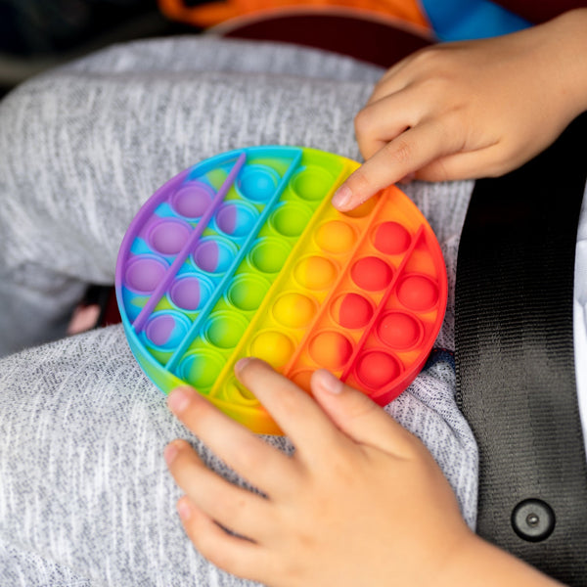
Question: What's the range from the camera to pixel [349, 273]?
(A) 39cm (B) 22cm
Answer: A

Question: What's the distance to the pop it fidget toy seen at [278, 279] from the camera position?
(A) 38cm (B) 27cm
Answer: A

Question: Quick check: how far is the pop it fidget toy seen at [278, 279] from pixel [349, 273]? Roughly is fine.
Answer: 3cm

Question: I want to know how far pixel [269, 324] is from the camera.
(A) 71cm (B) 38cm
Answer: B

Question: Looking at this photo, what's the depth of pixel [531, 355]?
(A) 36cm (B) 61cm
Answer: A

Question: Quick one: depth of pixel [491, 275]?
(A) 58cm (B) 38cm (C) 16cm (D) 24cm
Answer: B

